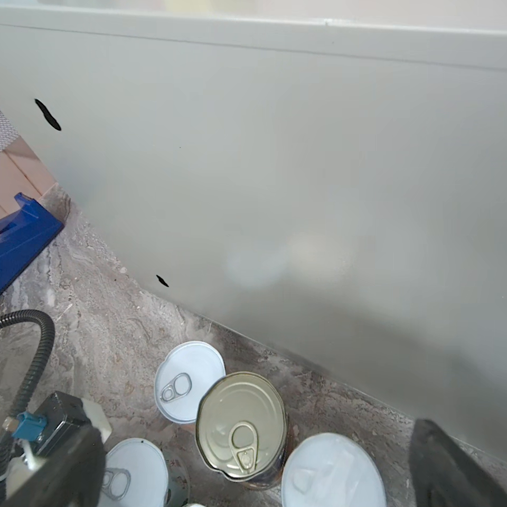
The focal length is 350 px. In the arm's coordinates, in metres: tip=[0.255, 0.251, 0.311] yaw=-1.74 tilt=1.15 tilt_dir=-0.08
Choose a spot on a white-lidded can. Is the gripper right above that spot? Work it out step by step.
White-lidded can: at (191, 368)
Spot straight below the gripper: (305, 505)
Error right in the picture ≈ -0.105 m
Error up in the picture ≈ 0.111 m
Picture right, in the arm's axes = (cos(yaw), sin(yaw)) = (cos(-1.74), sin(-1.74)) = (-0.168, -0.986)
Picture up, in the arm's axes = (-sin(yaw), cos(yaw)) = (0.986, -0.168)
Move = error right · picture right + error up · picture up = -0.105 · (-0.168, -0.986) + 0.111 · (0.986, -0.168) = (0.127, 0.085) m
Goal = tip + move = (0.255, 0.251) + (0.127, 0.085) = (0.382, 0.336) m
Length of the move = √(0.127² + 0.085²) = 0.153 m
Lined up (within 0.02 m)? 0.153 ≥ 0.02, so no
